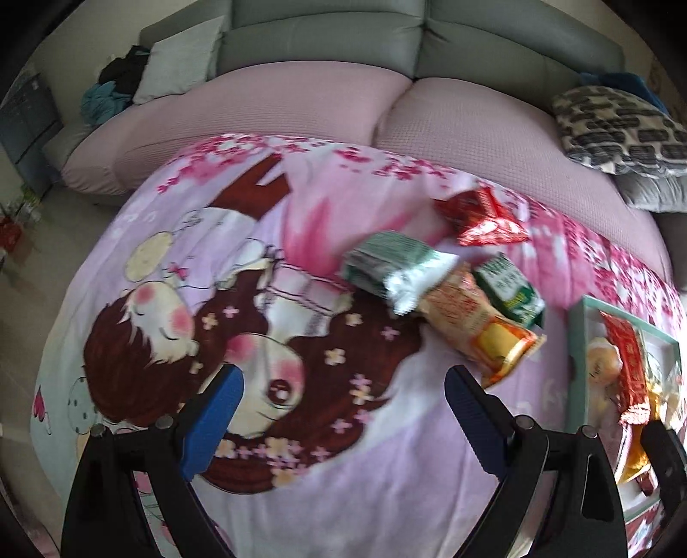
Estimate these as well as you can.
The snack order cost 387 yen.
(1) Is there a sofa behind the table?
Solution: Yes, a sofa with pink seat covers is behind it.
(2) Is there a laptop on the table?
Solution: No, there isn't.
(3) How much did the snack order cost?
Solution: The snack order cost 387 yen.
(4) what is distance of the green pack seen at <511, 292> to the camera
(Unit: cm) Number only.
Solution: 17.7
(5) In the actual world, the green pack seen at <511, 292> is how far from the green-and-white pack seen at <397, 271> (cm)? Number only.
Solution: 9.9
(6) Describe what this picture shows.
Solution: Several shiny snack packs lie on a cloth printed with cartoon figures, with a box of more items at the right, a sofa behind and black grippers in front.
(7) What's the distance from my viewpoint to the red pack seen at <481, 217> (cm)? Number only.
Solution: 18.9
